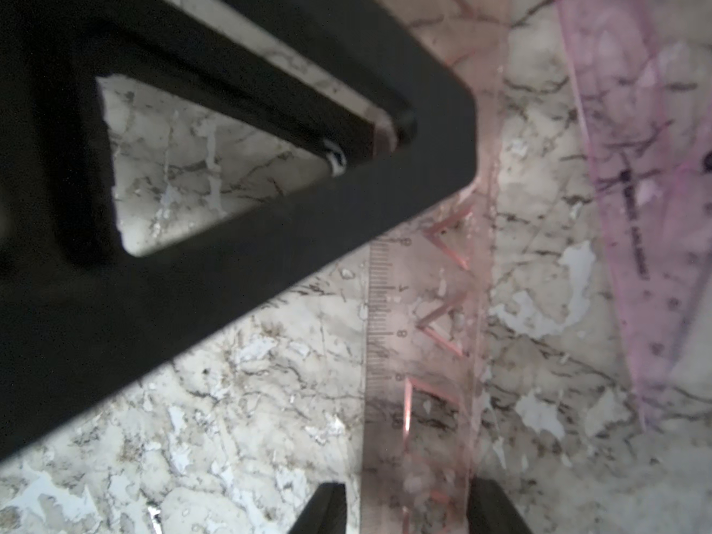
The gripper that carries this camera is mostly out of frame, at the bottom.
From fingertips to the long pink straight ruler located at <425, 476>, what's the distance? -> 1 cm
